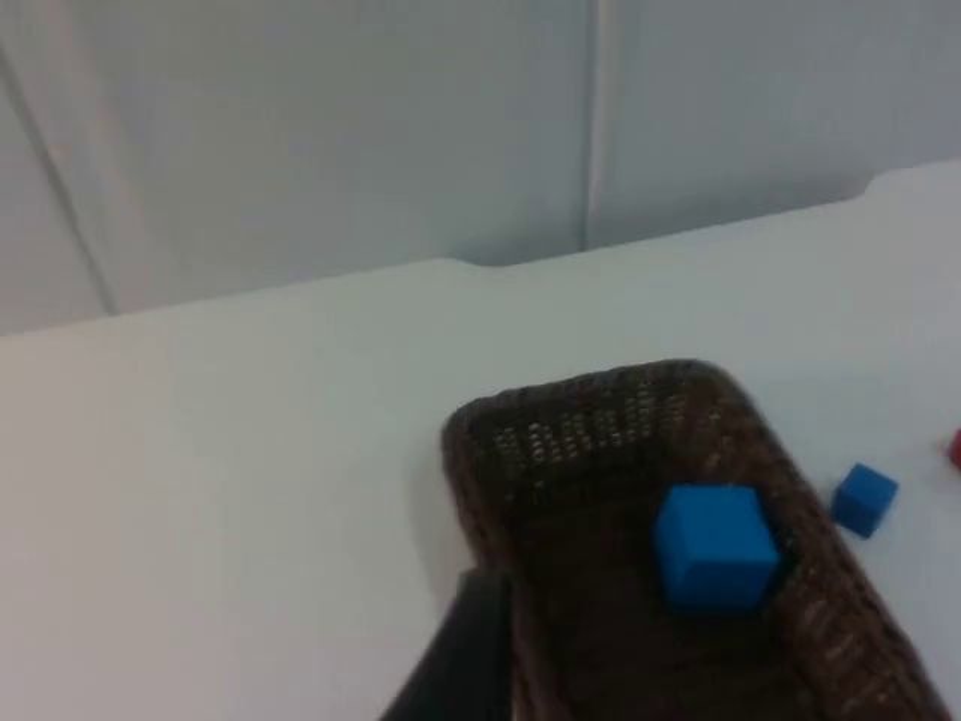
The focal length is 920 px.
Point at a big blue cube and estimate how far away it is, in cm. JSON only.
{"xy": [718, 556], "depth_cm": 48.7}
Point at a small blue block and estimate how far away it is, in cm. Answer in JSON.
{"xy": [865, 494], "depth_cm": 56.3}
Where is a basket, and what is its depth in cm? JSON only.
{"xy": [562, 469], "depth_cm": 59.5}
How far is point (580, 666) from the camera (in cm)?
50.6
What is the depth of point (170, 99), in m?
0.62
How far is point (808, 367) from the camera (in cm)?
68.2
